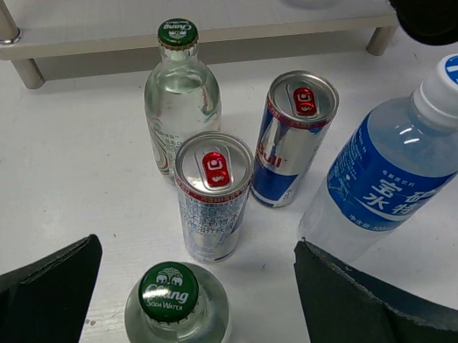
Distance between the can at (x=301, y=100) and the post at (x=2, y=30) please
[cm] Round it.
Approximately 32 centimetres
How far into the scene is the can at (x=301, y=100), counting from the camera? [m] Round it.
Approximately 0.25 metres
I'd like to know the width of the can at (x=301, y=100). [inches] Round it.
Approximately 2 inches
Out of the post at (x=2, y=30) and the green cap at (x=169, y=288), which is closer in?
The green cap
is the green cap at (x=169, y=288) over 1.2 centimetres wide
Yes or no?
Yes
